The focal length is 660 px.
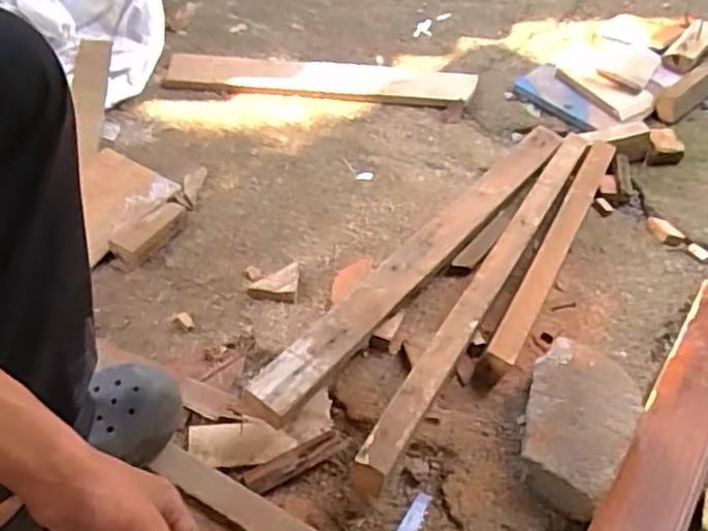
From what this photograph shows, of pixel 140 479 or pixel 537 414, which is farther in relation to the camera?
pixel 537 414

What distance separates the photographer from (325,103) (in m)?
1.33

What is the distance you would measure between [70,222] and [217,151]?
677 millimetres

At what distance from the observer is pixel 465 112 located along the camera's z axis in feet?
4.48

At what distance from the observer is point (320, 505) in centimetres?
79.1

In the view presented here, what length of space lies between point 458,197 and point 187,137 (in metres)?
0.50

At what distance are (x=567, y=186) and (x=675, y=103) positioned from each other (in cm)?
47.8

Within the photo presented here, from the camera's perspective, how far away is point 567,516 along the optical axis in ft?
2.53

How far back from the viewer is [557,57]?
4.801 feet

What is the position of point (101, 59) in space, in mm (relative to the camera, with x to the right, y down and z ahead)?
(-505, -412, 1329)

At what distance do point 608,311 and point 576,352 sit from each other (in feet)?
0.63

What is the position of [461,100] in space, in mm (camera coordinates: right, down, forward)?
(222, -338, 1367)

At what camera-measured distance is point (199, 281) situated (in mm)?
997

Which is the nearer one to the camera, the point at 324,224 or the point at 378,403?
the point at 378,403

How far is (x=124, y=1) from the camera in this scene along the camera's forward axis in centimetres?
131.0

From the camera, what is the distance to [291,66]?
4.505 feet

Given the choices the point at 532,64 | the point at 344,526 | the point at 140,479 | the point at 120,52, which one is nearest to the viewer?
the point at 140,479

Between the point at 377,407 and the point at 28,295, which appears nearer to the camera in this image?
the point at 28,295

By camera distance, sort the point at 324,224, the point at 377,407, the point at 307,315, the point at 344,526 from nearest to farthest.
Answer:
the point at 344,526, the point at 377,407, the point at 307,315, the point at 324,224

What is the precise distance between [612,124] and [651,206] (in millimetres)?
222

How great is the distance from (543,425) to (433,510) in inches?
6.41

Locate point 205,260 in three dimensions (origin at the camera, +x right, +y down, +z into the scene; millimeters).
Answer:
(-229, -7, 1027)

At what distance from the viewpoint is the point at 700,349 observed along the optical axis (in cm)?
93.1
